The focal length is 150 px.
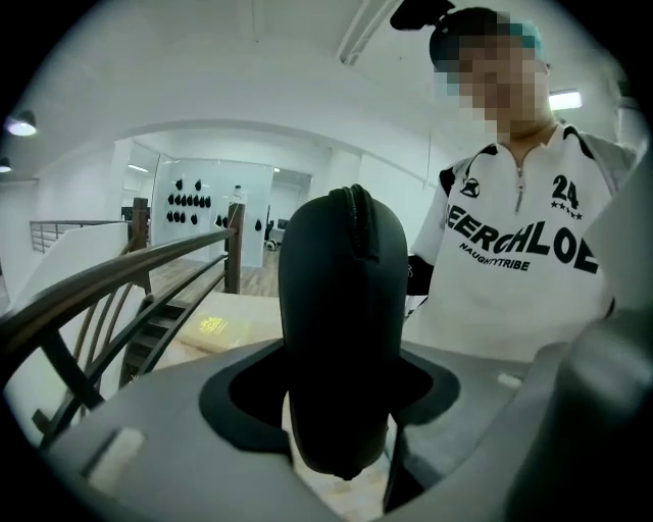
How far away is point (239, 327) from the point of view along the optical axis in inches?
19.05

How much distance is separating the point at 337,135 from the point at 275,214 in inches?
189.87

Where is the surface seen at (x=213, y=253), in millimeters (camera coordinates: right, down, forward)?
(-2687, -241, 3119)

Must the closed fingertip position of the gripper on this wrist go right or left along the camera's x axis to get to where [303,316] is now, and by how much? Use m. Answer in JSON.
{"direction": "left", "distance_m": 0.021}

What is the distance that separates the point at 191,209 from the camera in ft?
8.557

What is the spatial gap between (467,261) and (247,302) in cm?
84.7

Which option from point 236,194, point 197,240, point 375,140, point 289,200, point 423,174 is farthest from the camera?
point 289,200

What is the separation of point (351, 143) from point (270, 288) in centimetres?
238.6

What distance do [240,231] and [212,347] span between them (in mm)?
1405

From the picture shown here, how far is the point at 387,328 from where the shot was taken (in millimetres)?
74

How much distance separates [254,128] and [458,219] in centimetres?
201.5

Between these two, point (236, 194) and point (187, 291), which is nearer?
point (236, 194)

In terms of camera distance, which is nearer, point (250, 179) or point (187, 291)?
point (187, 291)

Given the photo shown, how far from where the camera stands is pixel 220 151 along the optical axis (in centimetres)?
242.7

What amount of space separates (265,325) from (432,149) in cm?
295.1

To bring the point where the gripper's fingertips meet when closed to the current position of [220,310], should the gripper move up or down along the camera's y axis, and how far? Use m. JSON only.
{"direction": "down", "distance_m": 0.160}

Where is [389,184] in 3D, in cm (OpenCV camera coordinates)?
(75.7, -99.4, 172.0)

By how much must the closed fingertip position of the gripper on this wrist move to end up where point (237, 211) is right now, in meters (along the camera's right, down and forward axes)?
(-0.939, -0.587, 1.284)

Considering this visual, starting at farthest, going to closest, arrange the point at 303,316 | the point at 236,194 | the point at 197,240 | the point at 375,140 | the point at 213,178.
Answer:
the point at 213,178
the point at 375,140
the point at 236,194
the point at 197,240
the point at 303,316

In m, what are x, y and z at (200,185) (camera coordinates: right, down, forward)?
(-2.764, -1.704, 2.542)

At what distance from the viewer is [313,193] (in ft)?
10.614

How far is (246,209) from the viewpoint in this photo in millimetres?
3024

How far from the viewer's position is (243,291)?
7.234 ft

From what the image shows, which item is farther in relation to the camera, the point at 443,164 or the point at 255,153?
the point at 255,153

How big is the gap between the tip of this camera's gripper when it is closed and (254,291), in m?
2.485

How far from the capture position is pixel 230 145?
7.973 ft

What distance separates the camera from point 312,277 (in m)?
0.075
